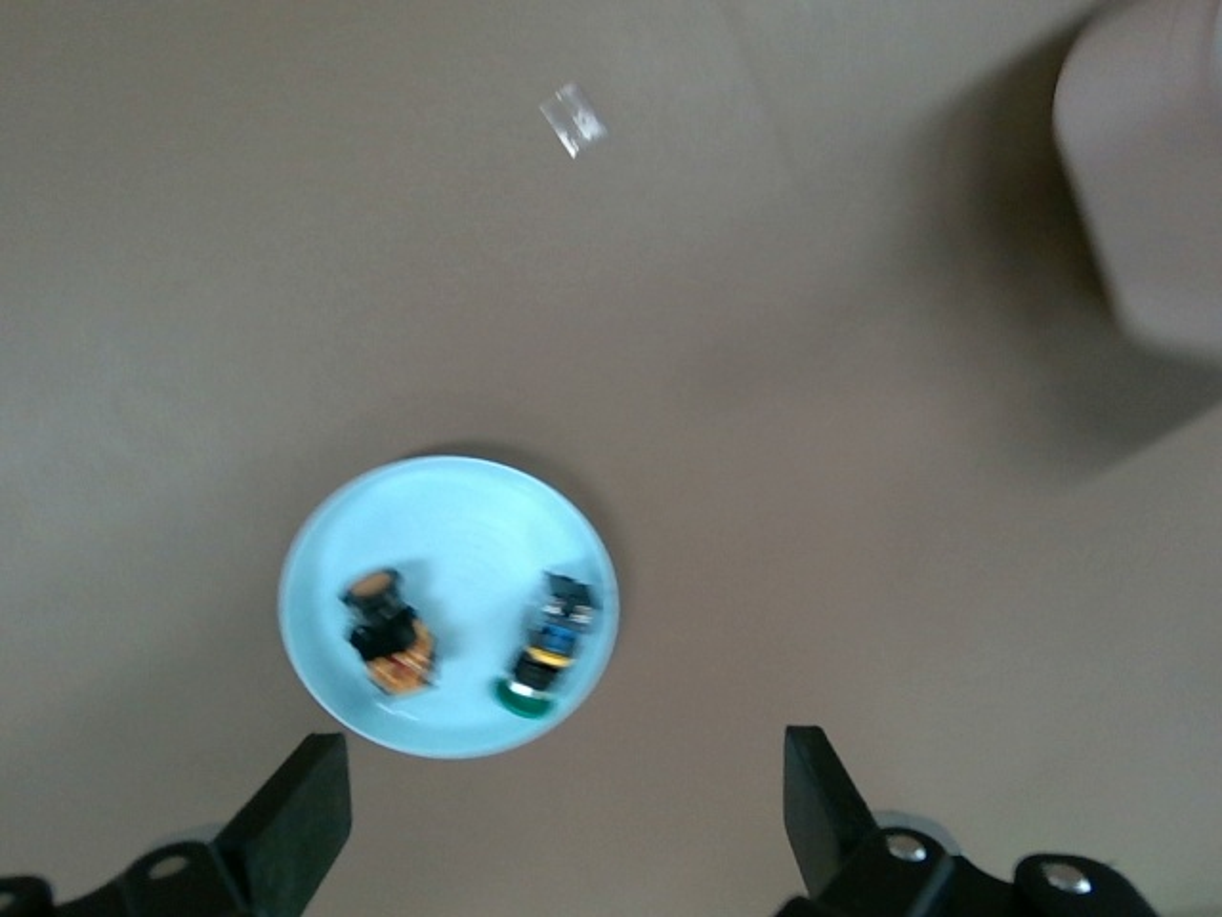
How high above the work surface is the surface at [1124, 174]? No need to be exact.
6 cm
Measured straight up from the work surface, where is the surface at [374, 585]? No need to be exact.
2 cm
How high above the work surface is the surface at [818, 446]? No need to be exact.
0 cm
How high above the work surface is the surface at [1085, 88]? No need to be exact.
4 cm
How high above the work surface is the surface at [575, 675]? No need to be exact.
2 cm
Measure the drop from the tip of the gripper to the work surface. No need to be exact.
27 cm
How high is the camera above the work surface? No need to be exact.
41 cm
